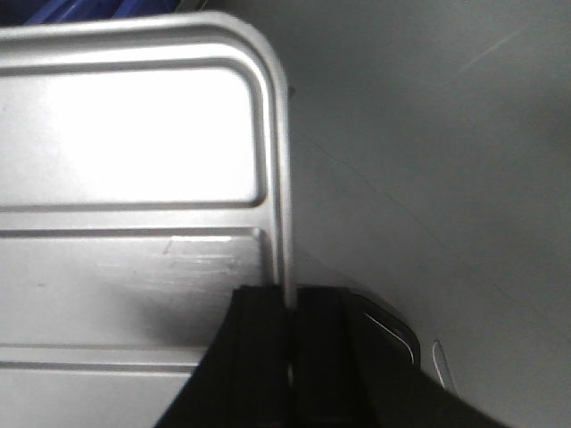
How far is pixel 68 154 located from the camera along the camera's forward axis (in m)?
0.116

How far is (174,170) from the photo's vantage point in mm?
115

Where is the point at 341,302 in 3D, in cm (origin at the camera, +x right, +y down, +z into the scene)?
(1.3, 2.4, 10.1)

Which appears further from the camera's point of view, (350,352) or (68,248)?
(68,248)

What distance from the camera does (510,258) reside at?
0.931m

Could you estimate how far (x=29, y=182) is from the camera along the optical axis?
12.0cm

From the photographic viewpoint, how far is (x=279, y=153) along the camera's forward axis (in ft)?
0.355

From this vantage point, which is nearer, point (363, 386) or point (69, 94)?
point (363, 386)

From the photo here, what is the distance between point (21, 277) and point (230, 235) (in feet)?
0.217

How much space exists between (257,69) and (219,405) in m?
0.071

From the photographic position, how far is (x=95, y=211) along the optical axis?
121mm

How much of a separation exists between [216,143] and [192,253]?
33 millimetres

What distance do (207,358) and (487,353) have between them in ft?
3.299

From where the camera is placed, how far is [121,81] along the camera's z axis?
0.109 meters

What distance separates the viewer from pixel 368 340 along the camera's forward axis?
0.086 m

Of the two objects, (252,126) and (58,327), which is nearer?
(252,126)

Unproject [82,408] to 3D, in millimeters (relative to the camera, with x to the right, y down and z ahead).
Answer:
(-65, 68, 143)

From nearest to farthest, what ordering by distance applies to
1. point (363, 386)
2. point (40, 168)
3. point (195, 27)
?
point (363, 386), point (195, 27), point (40, 168)

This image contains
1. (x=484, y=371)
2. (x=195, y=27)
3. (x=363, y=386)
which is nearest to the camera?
(x=363, y=386)

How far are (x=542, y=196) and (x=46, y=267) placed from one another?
1.004 m

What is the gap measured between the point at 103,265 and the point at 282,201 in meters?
0.057

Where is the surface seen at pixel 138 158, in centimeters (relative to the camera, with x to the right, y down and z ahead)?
(-3.8, -1.1, 11.5)

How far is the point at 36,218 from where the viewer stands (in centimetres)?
12.5
